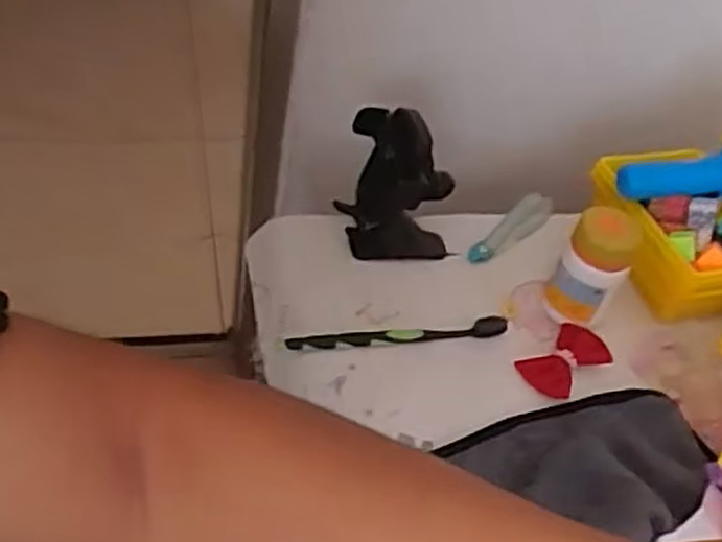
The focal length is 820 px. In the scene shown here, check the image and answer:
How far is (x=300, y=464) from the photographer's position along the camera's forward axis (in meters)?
0.338

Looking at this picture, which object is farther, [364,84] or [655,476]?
[364,84]

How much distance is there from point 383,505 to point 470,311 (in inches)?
12.64

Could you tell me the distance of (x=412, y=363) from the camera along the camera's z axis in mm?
610

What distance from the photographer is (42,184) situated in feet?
4.675

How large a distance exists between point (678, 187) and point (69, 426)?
0.514 metres

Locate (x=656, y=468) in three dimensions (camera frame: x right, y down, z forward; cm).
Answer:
(19.7, 13.2, 54.5)

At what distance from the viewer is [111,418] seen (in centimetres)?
30.9

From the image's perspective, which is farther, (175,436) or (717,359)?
(717,359)

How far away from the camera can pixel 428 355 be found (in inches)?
24.25

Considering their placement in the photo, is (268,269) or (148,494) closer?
(148,494)

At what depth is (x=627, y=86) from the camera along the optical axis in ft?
2.807

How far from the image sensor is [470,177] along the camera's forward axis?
974 mm

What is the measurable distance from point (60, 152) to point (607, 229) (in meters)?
1.097

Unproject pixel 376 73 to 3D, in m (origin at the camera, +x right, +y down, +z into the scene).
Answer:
(0.017, -0.210, 0.875)

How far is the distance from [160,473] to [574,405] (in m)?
0.361

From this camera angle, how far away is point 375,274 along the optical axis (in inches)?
26.47

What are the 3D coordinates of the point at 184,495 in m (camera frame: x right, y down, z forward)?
(-0.069, 0.088, 0.323)

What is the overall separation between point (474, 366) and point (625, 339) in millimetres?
127

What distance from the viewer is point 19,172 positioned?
1426 mm

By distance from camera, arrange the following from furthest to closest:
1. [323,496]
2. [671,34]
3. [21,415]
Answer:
[671,34], [323,496], [21,415]

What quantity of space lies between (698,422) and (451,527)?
33.4 centimetres

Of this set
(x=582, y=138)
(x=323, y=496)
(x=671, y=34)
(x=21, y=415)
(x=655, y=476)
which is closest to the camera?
(x=21, y=415)
